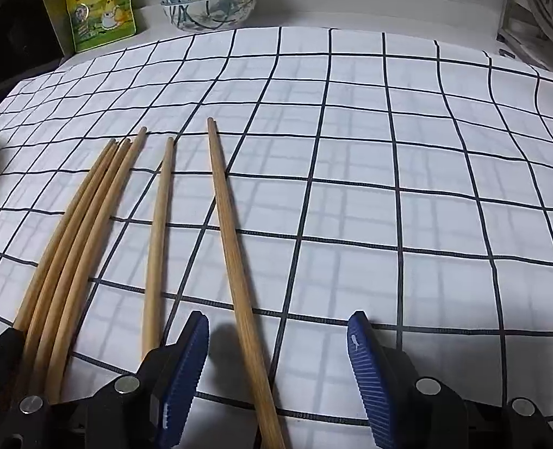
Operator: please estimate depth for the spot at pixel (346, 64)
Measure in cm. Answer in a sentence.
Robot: The estimated depth of the spot at pixel (346, 64) from the camera is 25.7 cm.
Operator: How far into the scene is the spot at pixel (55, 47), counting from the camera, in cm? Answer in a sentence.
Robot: From the lens, the spot at pixel (55, 47) is about 40.3 cm away.
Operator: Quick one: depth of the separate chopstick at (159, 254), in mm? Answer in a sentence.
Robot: The estimated depth of the separate chopstick at (159, 254) from the camera is 153 mm.
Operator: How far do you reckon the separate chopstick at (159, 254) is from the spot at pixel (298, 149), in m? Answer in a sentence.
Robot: The distance of the separate chopstick at (159, 254) from the spot at pixel (298, 149) is about 0.100 m.
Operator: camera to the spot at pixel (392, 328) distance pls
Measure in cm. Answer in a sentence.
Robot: From the lens, the spot at pixel (392, 328) is about 12.2 cm away.
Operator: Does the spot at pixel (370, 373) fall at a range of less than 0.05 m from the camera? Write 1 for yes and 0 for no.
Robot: 0
